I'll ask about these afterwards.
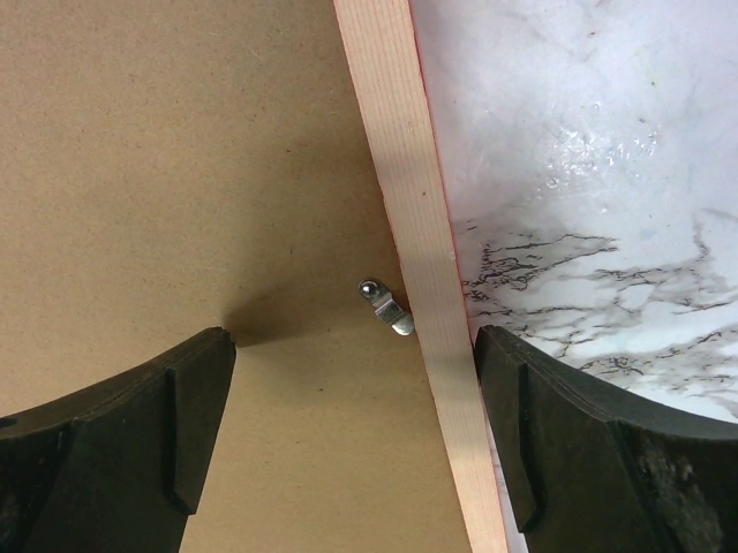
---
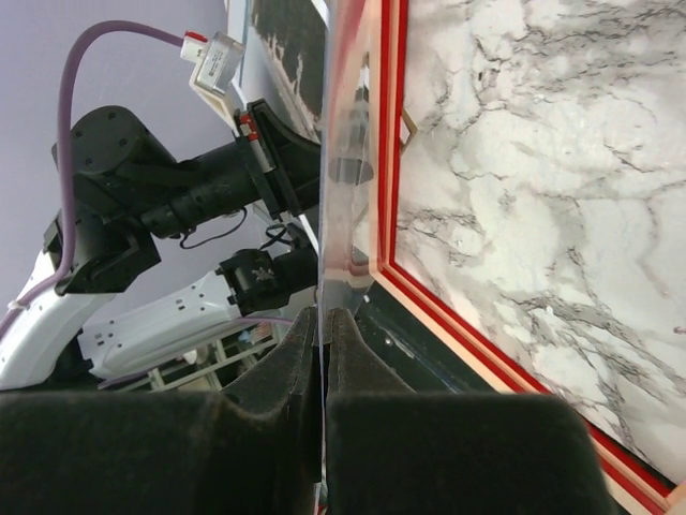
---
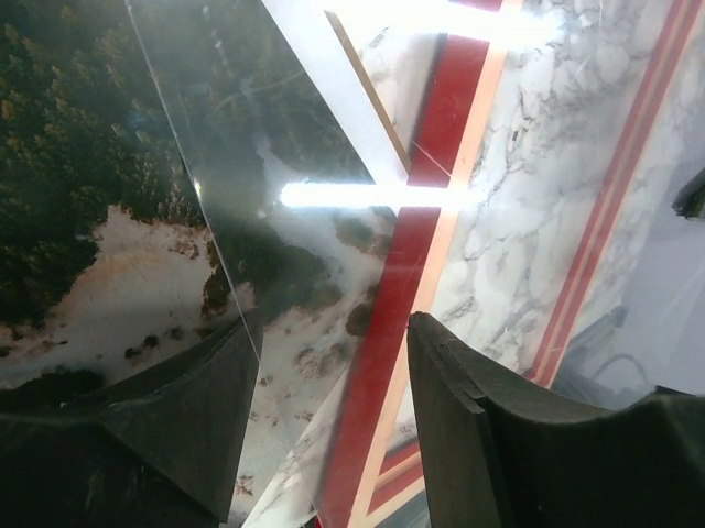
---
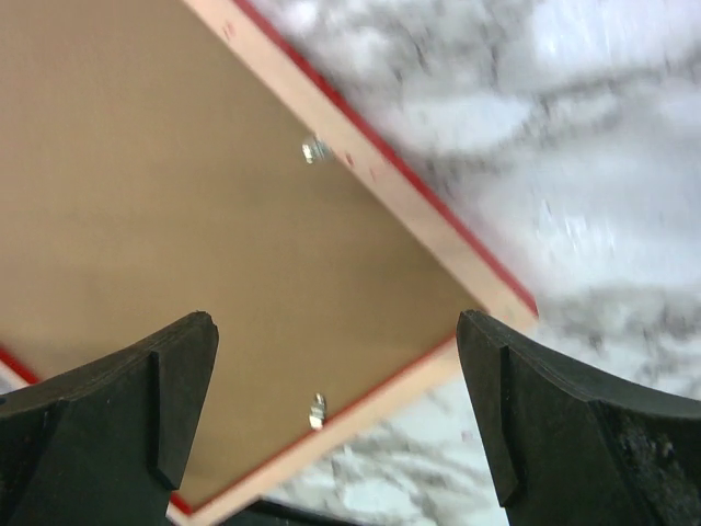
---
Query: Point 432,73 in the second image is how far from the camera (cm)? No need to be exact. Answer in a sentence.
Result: That's 33 centimetres.
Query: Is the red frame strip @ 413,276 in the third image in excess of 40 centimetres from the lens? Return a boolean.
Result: false
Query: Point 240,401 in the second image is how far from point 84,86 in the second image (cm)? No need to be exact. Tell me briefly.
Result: 75 centimetres or so.
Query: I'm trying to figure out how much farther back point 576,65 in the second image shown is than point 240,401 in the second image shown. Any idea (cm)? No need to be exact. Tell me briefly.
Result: 16 centimetres, approximately.
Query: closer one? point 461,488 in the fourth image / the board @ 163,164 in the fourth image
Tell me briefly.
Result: The board @ 163,164 in the fourth image, it seems.
